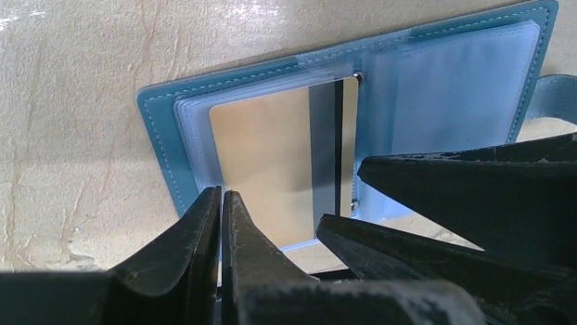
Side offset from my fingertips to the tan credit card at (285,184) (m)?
right by 0.026 meters
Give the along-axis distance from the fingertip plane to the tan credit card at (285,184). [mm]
18 millimeters
